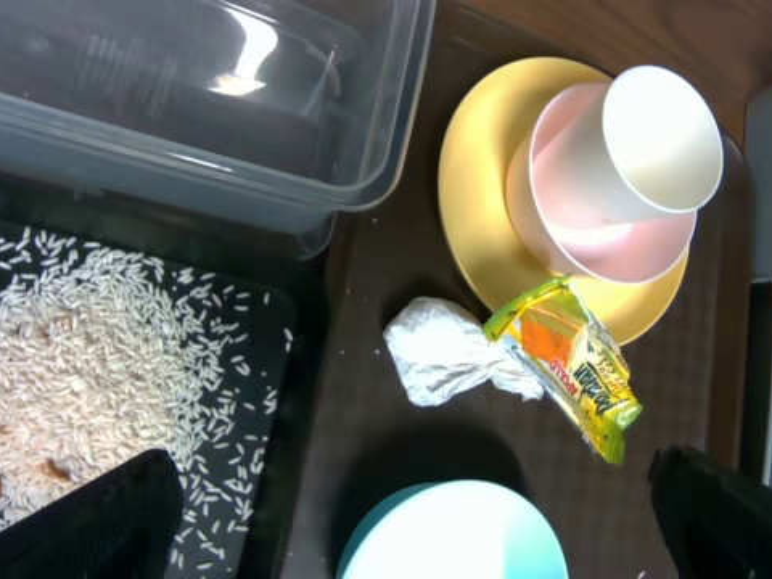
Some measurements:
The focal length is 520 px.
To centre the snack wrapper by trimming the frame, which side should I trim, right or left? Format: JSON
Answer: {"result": "left"}
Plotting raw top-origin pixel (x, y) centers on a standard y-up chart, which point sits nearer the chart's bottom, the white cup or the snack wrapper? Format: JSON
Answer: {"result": "the white cup"}
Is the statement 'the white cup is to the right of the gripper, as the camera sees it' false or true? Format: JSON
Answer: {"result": "true"}
